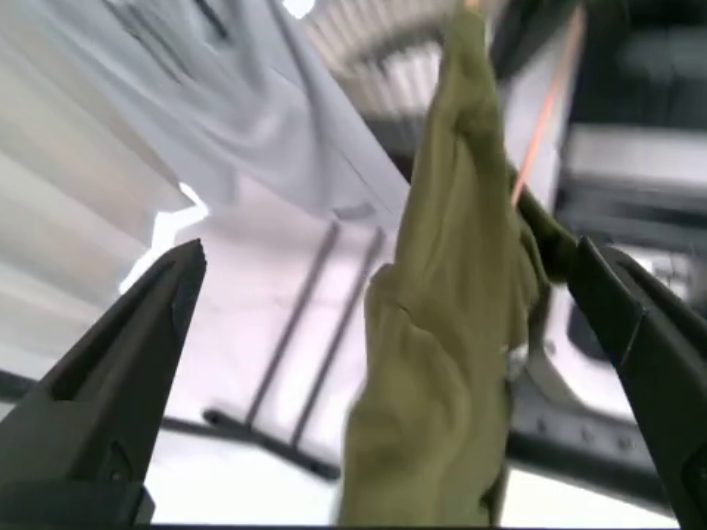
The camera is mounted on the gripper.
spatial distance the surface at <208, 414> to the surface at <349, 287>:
0.50 m
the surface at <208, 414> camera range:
1.26 m
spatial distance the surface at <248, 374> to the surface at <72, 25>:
0.91 m
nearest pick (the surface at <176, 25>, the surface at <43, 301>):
The surface at <176, 25>
